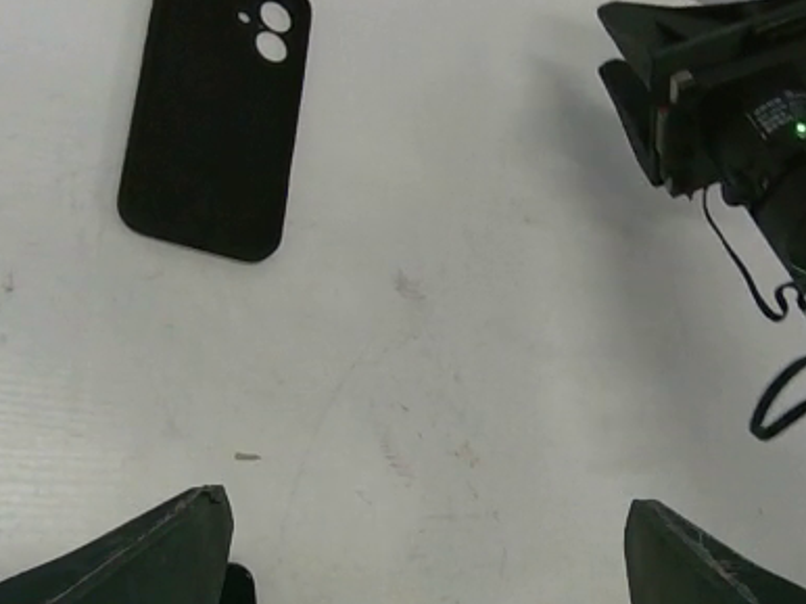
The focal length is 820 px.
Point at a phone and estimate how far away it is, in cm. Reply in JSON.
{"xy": [207, 168], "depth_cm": 39.0}
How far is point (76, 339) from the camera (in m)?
0.355
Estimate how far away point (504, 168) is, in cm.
49.7
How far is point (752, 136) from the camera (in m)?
0.397
